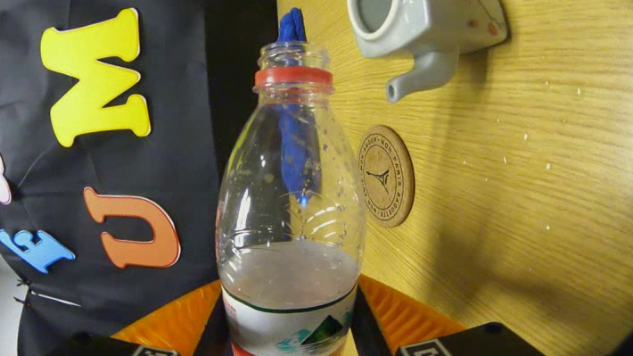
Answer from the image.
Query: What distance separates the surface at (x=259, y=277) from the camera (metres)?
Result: 0.093 m.
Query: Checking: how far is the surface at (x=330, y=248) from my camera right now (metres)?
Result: 0.097 m.
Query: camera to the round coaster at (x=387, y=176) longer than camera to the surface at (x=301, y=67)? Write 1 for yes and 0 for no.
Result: 1
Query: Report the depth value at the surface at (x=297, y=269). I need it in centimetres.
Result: 9.4 cm.
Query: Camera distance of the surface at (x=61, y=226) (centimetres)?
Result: 58.8 cm.
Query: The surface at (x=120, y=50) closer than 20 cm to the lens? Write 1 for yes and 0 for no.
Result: 0
